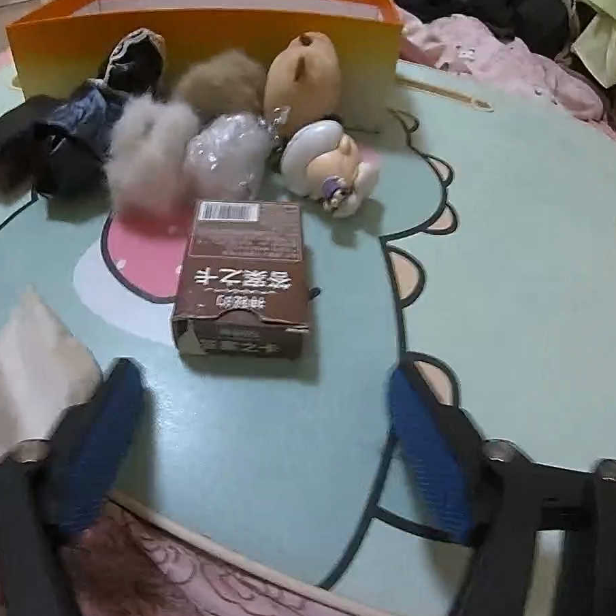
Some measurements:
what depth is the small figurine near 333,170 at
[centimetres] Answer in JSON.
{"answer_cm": 16}
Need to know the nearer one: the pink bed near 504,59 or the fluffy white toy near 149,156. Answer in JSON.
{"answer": "fluffy white toy"}
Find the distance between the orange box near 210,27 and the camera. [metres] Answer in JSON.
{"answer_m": 0.19}
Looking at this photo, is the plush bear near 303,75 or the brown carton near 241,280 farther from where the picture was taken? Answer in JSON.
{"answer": "plush bear"}
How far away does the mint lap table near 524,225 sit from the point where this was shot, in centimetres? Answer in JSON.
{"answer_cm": 18}
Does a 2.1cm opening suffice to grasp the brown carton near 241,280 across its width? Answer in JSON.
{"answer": false}
